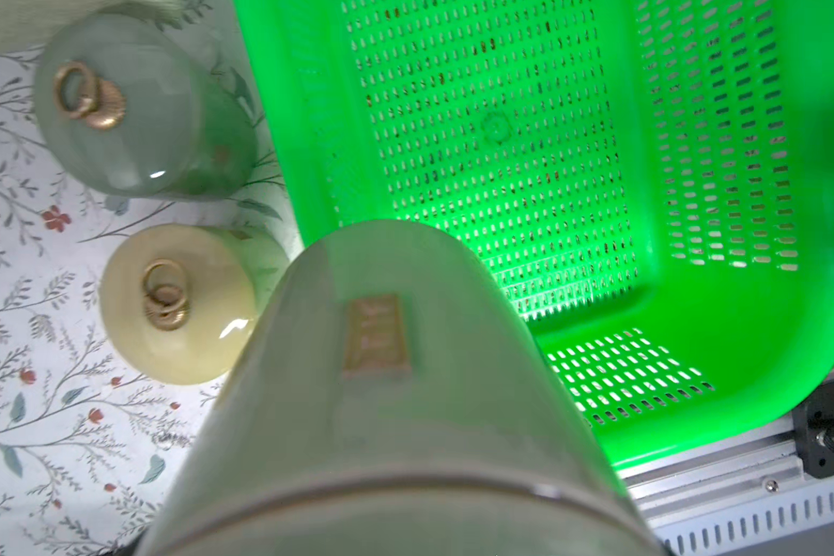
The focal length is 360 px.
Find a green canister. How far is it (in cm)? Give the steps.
Location: (145, 129)
Edge pixels: (84, 183), (192, 61)
Size in pixels = √((192 - 84)² + (183 - 61)²) = 163 px
True size ≈ 7.5 cm
Depth = focal length × true size / size in pixels = 360 × 7.5 / 163 = 16.6 cm
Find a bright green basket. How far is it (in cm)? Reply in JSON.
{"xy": [597, 113], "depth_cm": 25.6}
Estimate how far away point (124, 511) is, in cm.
28.6
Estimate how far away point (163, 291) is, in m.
0.171
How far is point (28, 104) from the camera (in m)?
0.247
